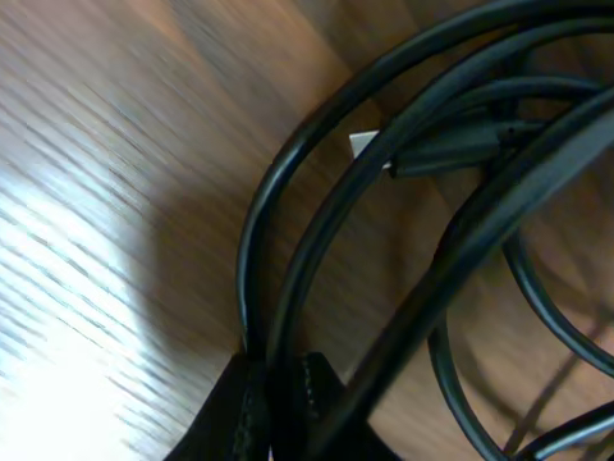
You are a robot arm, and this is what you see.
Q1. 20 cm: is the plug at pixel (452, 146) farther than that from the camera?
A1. No

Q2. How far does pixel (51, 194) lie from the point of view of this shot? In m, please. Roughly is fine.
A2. 0.08 m

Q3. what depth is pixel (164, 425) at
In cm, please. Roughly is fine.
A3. 10 cm

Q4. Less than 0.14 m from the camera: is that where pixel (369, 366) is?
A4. Yes

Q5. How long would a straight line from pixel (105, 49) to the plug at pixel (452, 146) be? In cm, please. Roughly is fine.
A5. 7 cm

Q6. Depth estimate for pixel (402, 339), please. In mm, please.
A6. 62 mm

